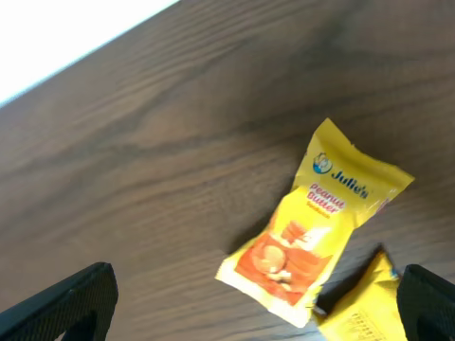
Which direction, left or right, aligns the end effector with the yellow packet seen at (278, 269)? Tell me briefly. I'm going with right.
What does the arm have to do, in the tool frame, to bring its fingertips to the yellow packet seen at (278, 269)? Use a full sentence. You'd move 1.6 cm to the right, 6.7 cm down and 7.4 cm forward.
